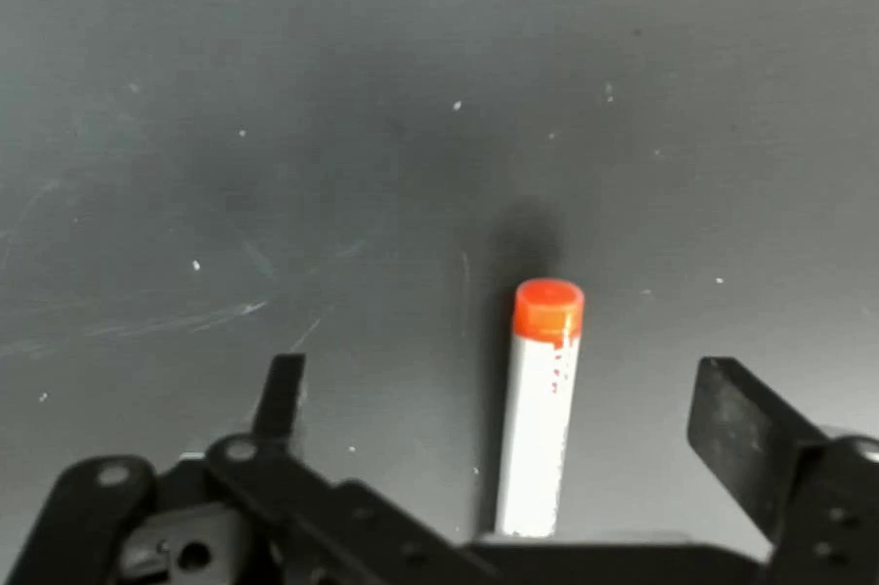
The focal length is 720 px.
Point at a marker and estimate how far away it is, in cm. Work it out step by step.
Location: (544, 414)
Edge pixels: (505, 405), (571, 412)
Apparent span = √((571 − 505)² + (412 − 405)²) = 66 px
True span ≈ 1.7 cm
Distance = focal length × true span / apparent span = 720 × 1.7 / 66 = 18.5 cm
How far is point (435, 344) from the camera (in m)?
0.188
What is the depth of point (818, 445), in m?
0.122
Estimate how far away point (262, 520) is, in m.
0.099
